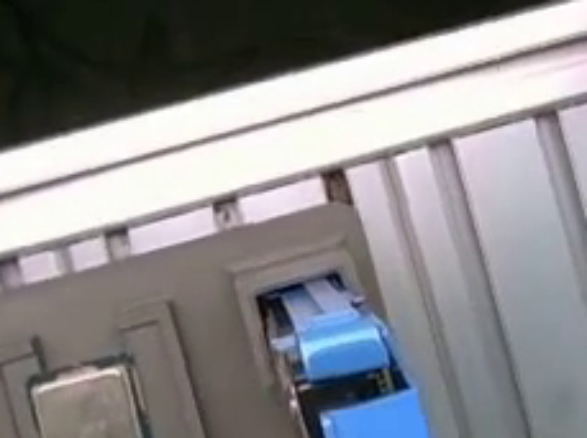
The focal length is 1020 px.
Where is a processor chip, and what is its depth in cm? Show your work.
Position in the image: (85, 405)
Endpoints: (40, 430), (140, 408)
Size in the image = sqrt((140 - 40)^2 + (430 - 408)^2) = 102 px
Actual size ≈ 3.4 cm
Depth = focal length * actual size / size in the image = 1020 * 3.4 / 102 = 34.0 cm
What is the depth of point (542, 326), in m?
0.36
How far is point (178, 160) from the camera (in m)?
0.36
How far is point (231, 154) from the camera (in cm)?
36.2
